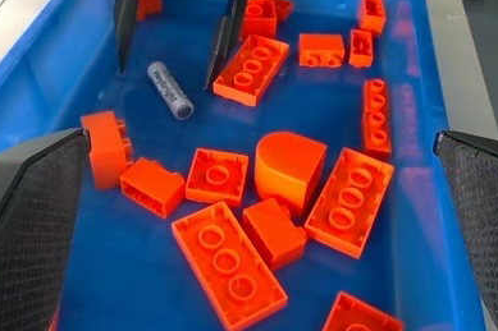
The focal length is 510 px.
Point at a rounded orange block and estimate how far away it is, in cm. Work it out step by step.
Position in the image: (289, 157)
Edge pixels: (276, 197), (297, 134)
Size in pixels = √((297 − 276)² + (197 − 134)²) = 66 px
Physical size ≈ 3.4 cm
Depth = focal length × physical size / size in pixels = 510 × 3.4 / 66 = 26.3 cm
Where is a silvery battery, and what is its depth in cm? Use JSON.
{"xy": [161, 79], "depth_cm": 31.4}
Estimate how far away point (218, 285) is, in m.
0.23
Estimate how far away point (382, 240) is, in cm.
25.0
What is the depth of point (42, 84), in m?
0.29
